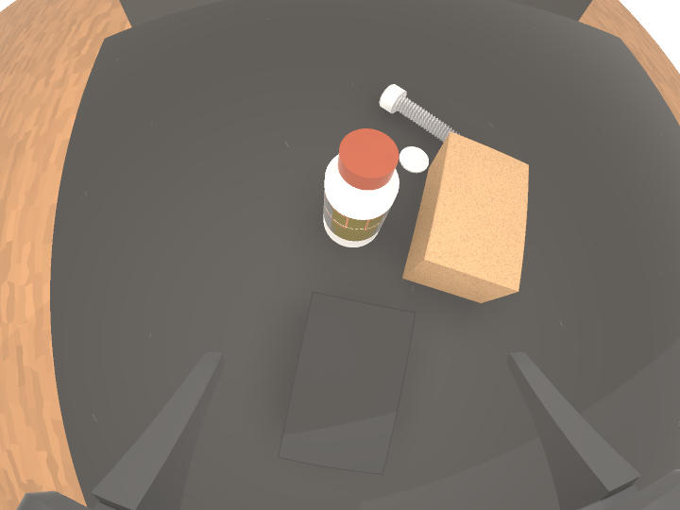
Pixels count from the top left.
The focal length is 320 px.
<question>up or down in the cam view to aim at the bottle at column 360, row 187</question>
<answer>up</answer>
<question>How far away is the box at column 470, row 222 from the hand's fingertips (cm)?</question>
<answer>12.3</answer>
<question>How far do you have to raise or lower the gripper, in its own frame, to point straight at the point at column 611, row 381 (cm)?</question>
<answer>down 12.1</answer>
